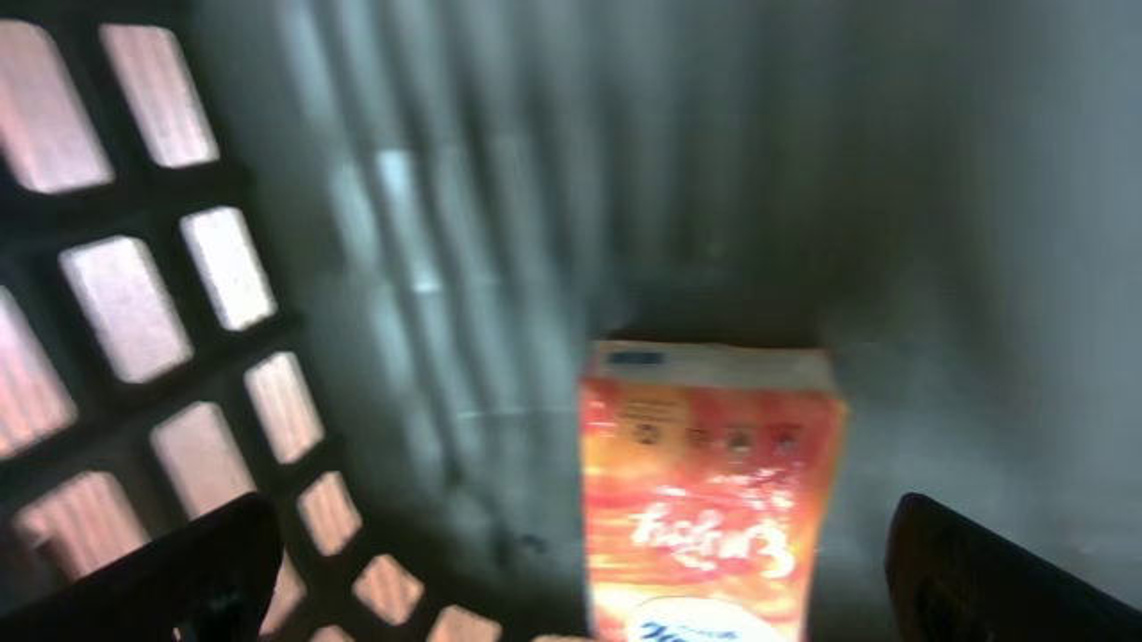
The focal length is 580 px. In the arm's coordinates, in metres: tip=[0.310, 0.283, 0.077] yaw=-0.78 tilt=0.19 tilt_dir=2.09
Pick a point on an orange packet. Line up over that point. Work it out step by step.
Orange packet: pixel (711, 419)
Where the gripper would land: (589, 447)
Error right in the image ≈ 0.023 m
Error up in the image ≈ 0.008 m
Image right, in the arm's axes = (cos(yaw), sin(yaw)) = (cos(-0.78), sin(-0.78)) = (0.711, -0.703)
Image up, in the arm's axes = (-sin(yaw), cos(yaw)) = (0.703, 0.711)
Move = error right * image right + error up * image up = 0.023 * (0.711, -0.703) + 0.008 * (0.703, 0.711) = (0.022, -0.010) m
Goal = tip + move = (0.310, 0.283) + (0.022, -0.010) = (0.332, 0.273) m
Distance to move = sqrt(0.022^2 + (-0.010)^2) = 0.024 m
Lined up before moving (within 0.02 m)? 0.024 >= 0.02, so no
